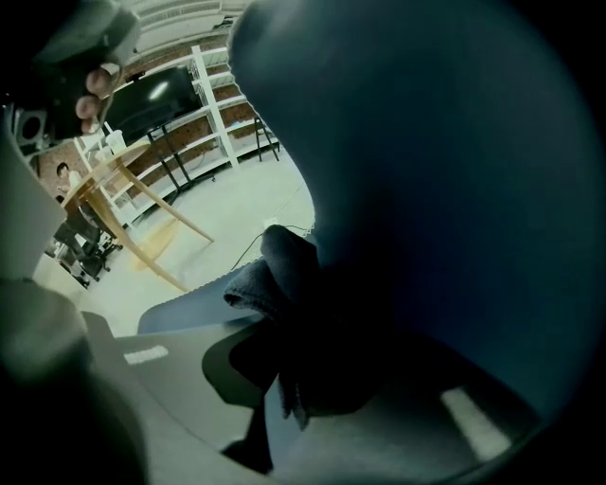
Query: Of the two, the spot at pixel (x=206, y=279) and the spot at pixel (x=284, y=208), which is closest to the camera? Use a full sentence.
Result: In the comparison between the spot at pixel (x=206, y=279) and the spot at pixel (x=284, y=208), the closer to the camera is the spot at pixel (x=206, y=279).
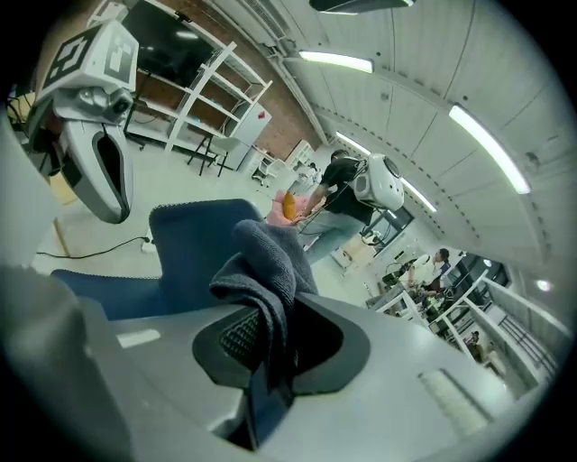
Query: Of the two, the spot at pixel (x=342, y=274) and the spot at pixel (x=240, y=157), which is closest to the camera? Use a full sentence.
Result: In the comparison between the spot at pixel (x=342, y=274) and the spot at pixel (x=240, y=157), the closer to the camera is the spot at pixel (x=342, y=274).
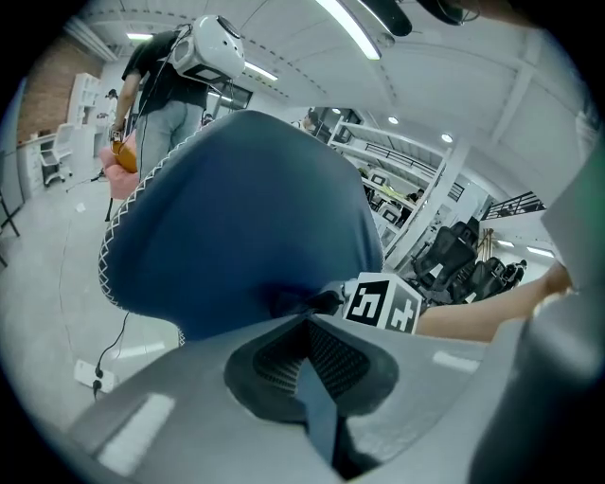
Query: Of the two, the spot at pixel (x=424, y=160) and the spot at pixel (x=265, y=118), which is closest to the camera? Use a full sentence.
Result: In the comparison between the spot at pixel (x=424, y=160) and the spot at pixel (x=265, y=118), the closer to the camera is the spot at pixel (x=265, y=118).
